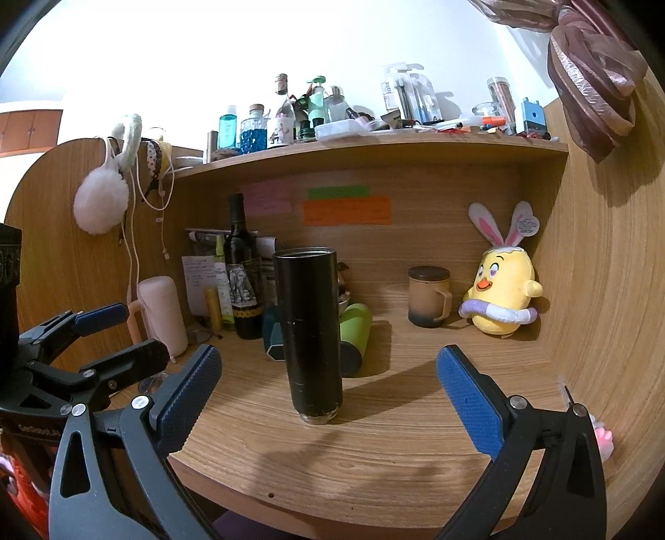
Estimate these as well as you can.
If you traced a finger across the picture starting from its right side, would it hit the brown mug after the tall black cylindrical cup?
no
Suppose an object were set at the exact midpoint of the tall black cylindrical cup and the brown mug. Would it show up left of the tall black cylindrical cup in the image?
no
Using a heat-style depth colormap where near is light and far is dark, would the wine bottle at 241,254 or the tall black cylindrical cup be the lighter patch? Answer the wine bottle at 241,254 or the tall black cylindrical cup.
the tall black cylindrical cup
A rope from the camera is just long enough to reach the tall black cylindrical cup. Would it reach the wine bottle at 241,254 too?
no
